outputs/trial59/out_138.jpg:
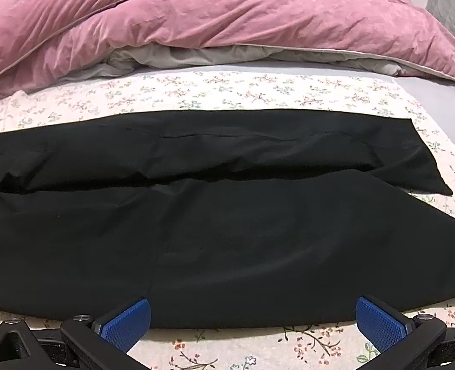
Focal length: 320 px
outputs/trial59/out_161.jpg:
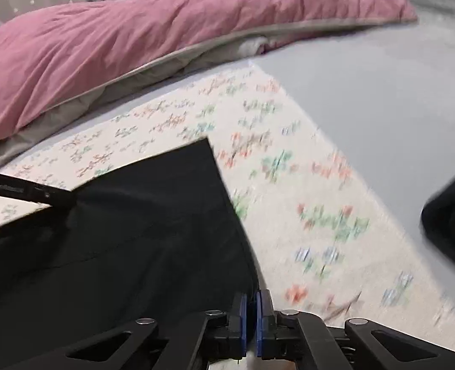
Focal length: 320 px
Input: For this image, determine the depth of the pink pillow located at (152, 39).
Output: Close to 52.5 centimetres.
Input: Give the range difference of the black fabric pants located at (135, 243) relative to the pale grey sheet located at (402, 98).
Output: My estimate is -8.5 centimetres.
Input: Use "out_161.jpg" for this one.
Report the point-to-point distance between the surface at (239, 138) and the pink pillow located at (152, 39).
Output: 33.7 centimetres
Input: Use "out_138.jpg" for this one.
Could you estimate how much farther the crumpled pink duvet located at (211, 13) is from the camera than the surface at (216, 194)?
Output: by 34.1 centimetres
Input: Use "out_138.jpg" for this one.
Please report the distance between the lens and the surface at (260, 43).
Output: It's about 71.6 centimetres away.
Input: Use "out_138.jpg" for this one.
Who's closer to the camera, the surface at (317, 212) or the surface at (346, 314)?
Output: Should be the surface at (346, 314).
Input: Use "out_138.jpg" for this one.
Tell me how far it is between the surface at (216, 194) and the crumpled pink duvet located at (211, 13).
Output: About 55.1 centimetres.
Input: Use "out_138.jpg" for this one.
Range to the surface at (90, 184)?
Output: 37.6 centimetres, roughly.
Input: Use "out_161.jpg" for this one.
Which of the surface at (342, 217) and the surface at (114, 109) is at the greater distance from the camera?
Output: The surface at (114, 109) is deeper.
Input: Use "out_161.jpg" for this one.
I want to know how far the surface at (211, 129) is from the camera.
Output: The surface at (211, 129) sits about 35.3 centimetres away.
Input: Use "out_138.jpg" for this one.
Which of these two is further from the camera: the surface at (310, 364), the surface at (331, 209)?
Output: The surface at (331, 209).
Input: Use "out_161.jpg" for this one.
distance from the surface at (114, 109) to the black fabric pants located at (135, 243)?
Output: 41.5 centimetres or so.
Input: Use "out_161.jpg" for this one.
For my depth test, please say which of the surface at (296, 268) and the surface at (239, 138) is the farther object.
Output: Probably the surface at (239, 138).
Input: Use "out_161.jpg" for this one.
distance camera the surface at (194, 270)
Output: Its depth is about 18.5 centimetres.
